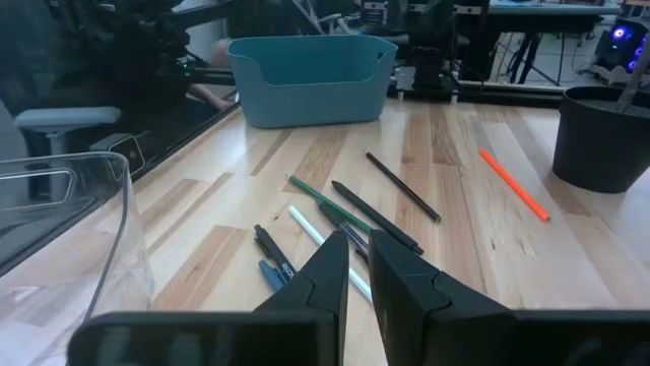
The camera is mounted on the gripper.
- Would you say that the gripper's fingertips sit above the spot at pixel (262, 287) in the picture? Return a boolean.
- True.
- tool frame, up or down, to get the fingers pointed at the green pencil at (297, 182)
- Move the gripper down.
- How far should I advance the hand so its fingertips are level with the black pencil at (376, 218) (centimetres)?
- Approx. 20.9 centimetres.
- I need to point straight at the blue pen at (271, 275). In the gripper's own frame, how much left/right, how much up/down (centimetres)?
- You'd move 5.5 centimetres left and 10.7 centimetres down.
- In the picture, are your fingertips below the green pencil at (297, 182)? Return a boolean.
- True.
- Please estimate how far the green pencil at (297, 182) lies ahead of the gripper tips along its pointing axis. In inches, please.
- 11.0 inches more.
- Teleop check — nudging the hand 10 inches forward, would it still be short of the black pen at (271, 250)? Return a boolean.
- false
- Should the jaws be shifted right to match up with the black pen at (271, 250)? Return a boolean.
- false
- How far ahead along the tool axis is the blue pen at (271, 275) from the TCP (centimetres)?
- Looks like 13.0 centimetres.
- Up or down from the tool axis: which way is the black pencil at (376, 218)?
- Shift down.
